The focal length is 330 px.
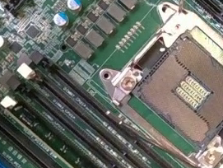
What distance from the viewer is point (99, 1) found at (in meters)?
0.205

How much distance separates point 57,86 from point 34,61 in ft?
0.089

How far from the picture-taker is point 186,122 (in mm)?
212

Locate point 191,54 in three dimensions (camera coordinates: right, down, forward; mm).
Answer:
(50, -19, 210)

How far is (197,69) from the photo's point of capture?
0.211 m

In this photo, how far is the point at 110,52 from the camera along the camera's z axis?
0.682ft

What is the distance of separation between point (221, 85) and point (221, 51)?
2.2cm

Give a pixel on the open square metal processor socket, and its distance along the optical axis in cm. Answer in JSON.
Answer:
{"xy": [190, 88], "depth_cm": 21.2}

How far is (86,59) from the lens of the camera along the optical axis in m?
0.207

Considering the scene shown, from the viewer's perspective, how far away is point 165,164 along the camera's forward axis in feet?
0.688

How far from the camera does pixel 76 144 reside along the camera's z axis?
0.686 feet

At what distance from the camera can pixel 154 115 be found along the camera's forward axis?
0.695 feet

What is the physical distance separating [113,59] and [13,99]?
0.221 feet

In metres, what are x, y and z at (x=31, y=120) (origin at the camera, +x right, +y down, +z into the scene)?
(-0.051, 0.023, 0.203)

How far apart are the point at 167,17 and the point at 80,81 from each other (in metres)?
0.069
